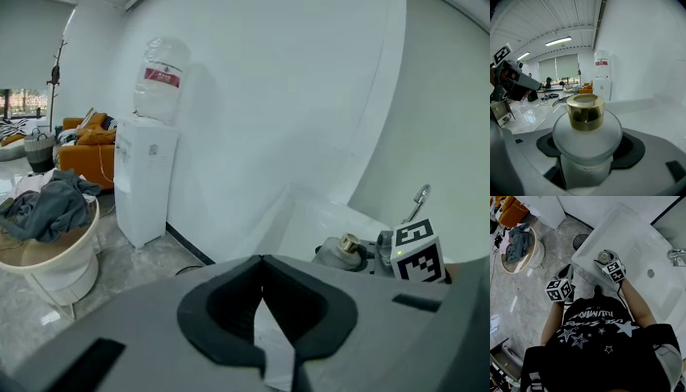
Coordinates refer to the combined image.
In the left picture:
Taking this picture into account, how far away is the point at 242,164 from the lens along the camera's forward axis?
71.4 centimetres

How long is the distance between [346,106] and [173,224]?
1.325 m

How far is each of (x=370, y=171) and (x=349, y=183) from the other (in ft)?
0.689

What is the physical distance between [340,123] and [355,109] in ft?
0.290

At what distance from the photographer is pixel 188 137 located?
85.0 centimetres

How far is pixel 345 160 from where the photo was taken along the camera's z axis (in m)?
0.491

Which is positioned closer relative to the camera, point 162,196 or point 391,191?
point 391,191

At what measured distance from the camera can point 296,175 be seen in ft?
1.977

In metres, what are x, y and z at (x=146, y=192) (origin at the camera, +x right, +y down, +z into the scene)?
(-0.630, -0.014, 0.856)

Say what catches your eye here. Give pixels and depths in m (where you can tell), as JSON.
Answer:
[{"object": "bottle", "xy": [343, 251], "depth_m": 0.190}, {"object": "water dispenser", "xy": [146, 180]}]

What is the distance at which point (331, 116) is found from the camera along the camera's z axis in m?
0.474

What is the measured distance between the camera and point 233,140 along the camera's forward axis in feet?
2.324

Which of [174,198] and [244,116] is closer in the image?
[244,116]

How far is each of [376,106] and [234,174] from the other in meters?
0.703

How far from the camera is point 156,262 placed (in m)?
0.933

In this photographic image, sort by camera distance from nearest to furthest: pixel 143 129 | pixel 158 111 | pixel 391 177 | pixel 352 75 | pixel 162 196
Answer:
pixel 352 75 < pixel 391 177 < pixel 143 129 < pixel 158 111 < pixel 162 196

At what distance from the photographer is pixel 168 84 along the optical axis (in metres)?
0.649

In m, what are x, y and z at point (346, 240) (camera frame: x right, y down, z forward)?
(0.154, 0.071, 0.193)
